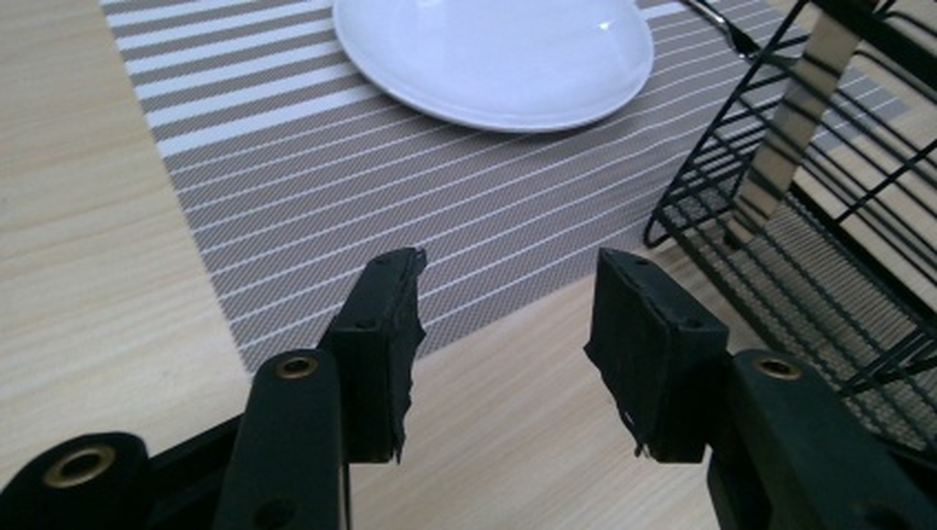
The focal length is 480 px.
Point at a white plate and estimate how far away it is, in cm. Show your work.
Location: (504, 65)
Opposite edges: (359, 66), (650, 66)
Span in pixels = 650 - 359 = 291 px
True span ≈ 17.5 cm
Distance = focal length × true span / span in pixels = 480 × 17.5 / 291 = 28.9 cm
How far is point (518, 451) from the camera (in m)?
0.19
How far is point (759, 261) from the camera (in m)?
0.21
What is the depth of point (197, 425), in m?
0.18
